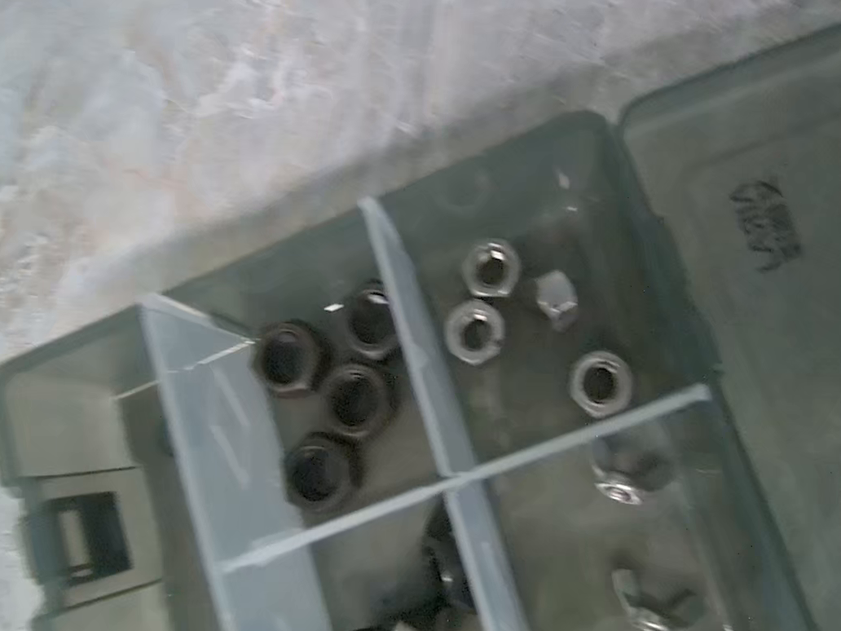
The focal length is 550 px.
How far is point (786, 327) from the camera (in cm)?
17.4
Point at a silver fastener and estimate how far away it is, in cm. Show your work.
Position in the image: (473, 326)
Edge pixels: (475, 300), (475, 365)
Size in pixels = 365 - 300 = 65 px
True size ≈ 2.0 cm
Distance = focal length × true size / size in pixels = 550 × 2.0 / 65 = 16.9 cm
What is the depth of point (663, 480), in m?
0.177
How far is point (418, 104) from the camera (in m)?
0.206
